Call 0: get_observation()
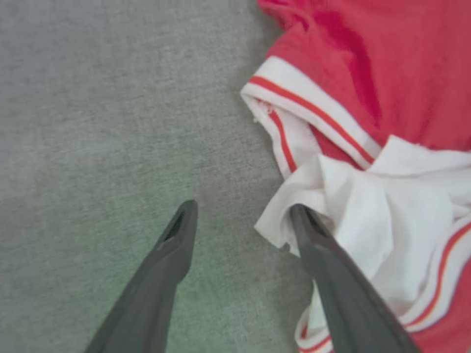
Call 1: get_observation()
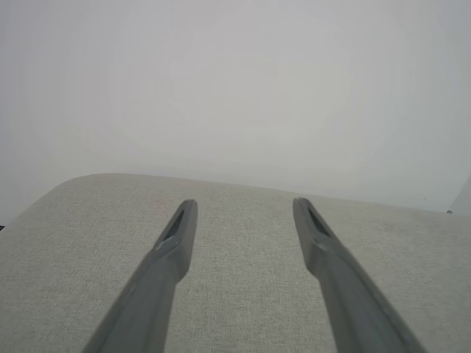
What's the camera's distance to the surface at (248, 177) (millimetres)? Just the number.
584
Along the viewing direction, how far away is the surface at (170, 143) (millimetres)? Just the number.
542
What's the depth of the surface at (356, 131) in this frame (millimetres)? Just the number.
536
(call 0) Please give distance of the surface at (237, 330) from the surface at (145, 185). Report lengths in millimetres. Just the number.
80
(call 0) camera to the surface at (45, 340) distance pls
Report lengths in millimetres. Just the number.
111
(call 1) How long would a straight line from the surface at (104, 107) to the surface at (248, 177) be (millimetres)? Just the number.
345
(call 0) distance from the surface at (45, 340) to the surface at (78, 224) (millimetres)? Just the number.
56
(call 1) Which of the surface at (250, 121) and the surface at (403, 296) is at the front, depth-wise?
surface at (403, 296)
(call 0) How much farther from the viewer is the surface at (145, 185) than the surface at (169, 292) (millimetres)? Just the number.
40
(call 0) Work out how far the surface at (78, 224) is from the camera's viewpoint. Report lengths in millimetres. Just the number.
115
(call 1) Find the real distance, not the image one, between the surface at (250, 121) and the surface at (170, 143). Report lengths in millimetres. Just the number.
185
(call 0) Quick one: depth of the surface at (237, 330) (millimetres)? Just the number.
112
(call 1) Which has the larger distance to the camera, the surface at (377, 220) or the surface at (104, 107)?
surface at (104, 107)
